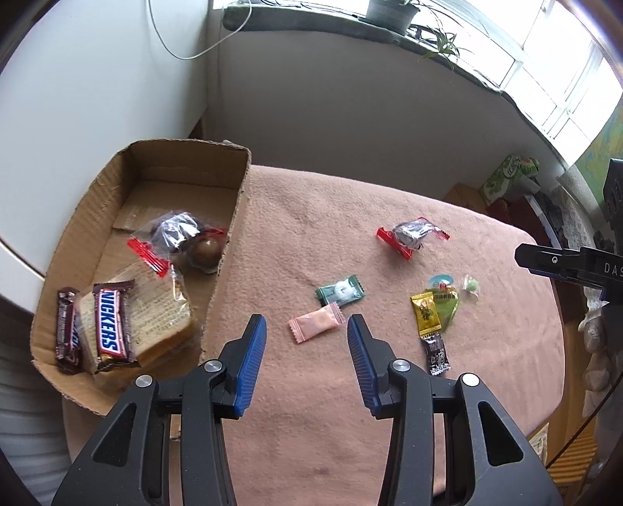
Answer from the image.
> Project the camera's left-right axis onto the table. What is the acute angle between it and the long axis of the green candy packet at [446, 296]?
80 degrees
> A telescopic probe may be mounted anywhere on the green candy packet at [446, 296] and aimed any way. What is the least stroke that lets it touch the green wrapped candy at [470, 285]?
4 cm
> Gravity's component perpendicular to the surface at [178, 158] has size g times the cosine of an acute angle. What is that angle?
86 degrees
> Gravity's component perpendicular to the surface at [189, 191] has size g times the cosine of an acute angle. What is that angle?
1 degree
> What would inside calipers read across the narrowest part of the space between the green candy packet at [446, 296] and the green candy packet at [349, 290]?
8 cm
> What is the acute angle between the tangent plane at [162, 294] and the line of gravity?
77 degrees
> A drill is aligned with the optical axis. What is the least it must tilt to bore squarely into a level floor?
31 degrees
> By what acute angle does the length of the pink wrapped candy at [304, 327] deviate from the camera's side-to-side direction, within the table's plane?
25 degrees
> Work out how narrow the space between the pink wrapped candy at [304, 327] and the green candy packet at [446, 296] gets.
11 cm
